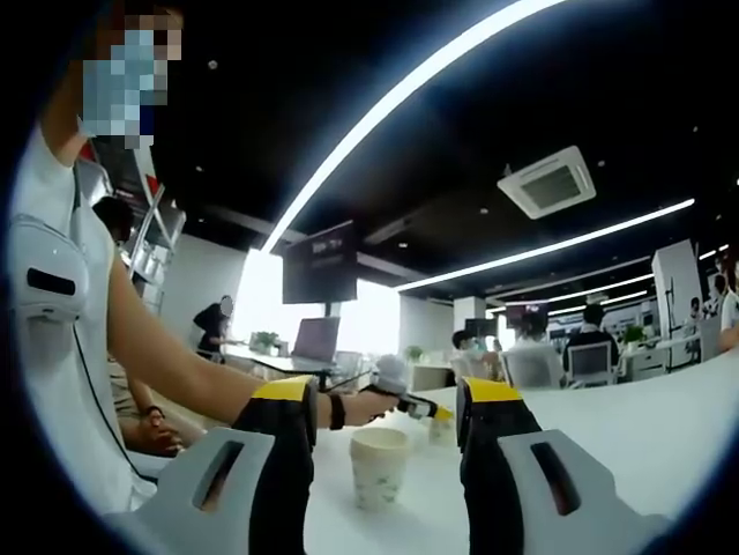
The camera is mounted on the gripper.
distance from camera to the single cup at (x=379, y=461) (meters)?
Roughly 0.205m.
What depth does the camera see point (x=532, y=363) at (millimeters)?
Roughly 1382mm.
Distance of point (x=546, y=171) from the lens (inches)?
Roughly 75.4in.
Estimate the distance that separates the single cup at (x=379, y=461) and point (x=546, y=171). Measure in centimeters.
Roughly 266.3cm.
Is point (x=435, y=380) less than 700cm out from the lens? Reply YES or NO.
YES.
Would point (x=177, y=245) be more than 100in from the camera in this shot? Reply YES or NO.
YES.
